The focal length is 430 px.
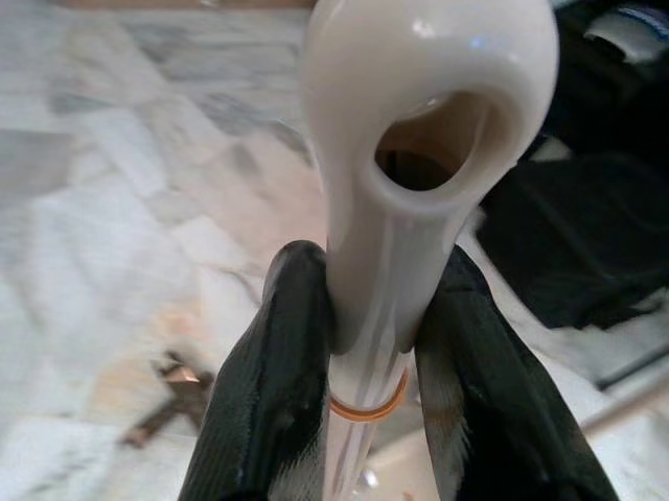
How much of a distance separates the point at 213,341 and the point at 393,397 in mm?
843

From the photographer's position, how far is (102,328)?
0.868m

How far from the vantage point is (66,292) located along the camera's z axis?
0.892 metres

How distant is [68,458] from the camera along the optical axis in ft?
2.401

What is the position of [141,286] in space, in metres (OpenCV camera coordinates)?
(-0.429, 0.080, 0.930)

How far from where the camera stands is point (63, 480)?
27.97 inches

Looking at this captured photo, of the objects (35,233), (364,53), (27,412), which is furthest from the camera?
(35,233)

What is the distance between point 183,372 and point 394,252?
0.816 meters

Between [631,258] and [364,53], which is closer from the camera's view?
[364,53]

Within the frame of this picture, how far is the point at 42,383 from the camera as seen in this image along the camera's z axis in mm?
798

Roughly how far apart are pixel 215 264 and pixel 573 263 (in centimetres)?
81.3

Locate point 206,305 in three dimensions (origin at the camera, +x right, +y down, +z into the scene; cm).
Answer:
(-29.0, 12.2, 93.7)

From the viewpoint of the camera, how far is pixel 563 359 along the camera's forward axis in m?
1.043

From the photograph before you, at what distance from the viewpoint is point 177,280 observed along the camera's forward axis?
3.141ft

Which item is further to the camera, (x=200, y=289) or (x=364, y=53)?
(x=200, y=289)

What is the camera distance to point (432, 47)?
0.275ft

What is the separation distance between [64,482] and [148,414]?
0.154 m
